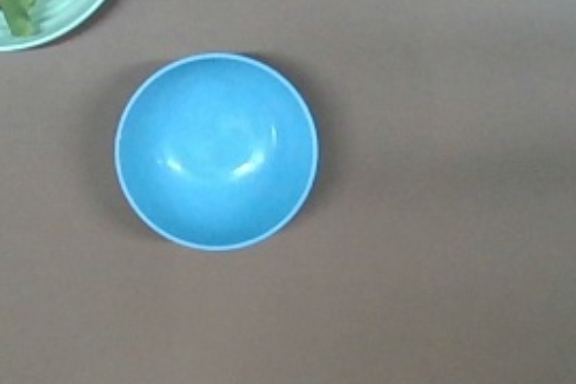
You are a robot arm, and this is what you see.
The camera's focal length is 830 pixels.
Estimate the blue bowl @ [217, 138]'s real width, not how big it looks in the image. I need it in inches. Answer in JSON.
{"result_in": 5.4}
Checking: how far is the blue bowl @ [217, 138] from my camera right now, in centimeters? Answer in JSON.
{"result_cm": 59.8}
